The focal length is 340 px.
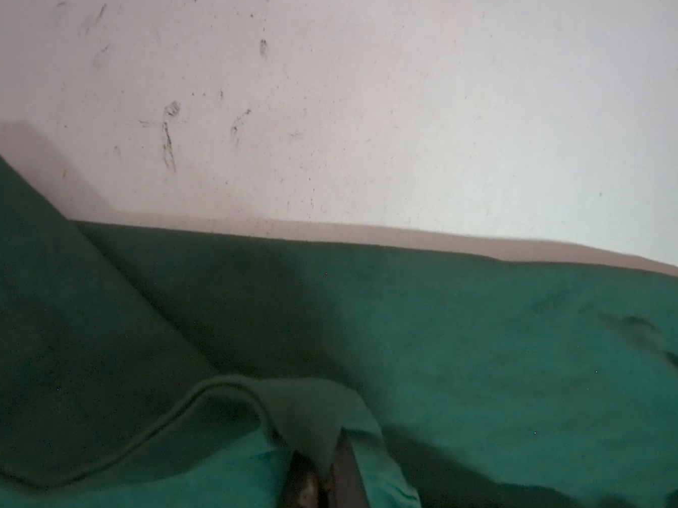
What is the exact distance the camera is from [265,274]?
130mm

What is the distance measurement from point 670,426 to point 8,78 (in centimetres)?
34.9

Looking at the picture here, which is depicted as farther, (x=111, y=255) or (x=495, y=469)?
(x=495, y=469)

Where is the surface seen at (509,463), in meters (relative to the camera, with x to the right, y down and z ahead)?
(0.080, 0.093, 0.167)

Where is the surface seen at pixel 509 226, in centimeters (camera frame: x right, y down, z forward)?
(8.5, -1.3, 17.9)

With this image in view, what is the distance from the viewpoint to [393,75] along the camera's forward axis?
155mm

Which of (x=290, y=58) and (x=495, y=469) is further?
(x=495, y=469)

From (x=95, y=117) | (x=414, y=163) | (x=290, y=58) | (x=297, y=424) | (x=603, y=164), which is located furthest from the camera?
(x=603, y=164)

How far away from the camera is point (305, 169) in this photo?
0.466 feet

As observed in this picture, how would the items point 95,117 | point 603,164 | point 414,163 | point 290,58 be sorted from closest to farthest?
point 95,117
point 290,58
point 414,163
point 603,164

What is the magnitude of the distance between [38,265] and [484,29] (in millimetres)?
206

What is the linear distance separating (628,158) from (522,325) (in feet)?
0.397

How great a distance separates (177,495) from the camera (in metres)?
0.114

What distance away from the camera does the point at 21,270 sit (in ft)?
0.308

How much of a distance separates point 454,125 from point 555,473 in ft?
0.558

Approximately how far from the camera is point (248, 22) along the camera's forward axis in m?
0.133

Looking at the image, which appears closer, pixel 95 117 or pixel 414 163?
pixel 95 117

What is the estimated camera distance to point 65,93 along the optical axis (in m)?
0.111

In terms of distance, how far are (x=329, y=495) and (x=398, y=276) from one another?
91 mm

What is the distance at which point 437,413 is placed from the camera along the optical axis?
15.3 centimetres

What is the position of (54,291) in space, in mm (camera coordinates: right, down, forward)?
(-88, 11, 97)

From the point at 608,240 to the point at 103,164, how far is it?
0.253m

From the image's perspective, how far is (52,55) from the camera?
110 mm
